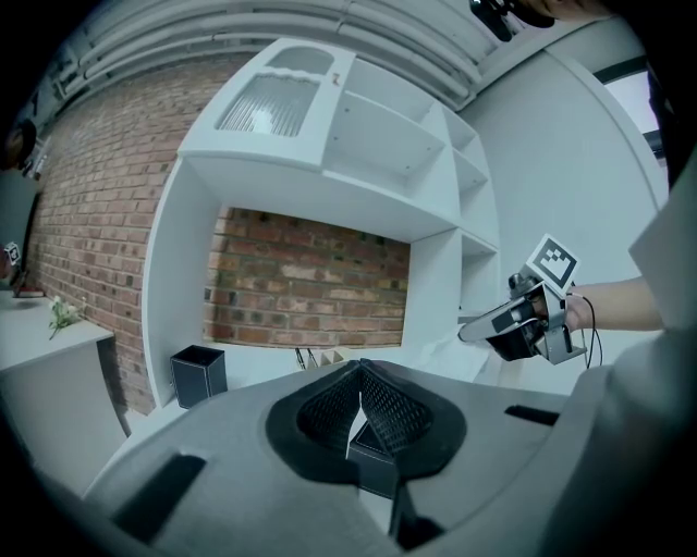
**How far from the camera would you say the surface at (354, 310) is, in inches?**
I'd estimate 24.2 inches.

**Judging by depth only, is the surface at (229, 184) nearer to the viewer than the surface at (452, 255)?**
yep

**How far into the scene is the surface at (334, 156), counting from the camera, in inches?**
20.9 inches, roughly.

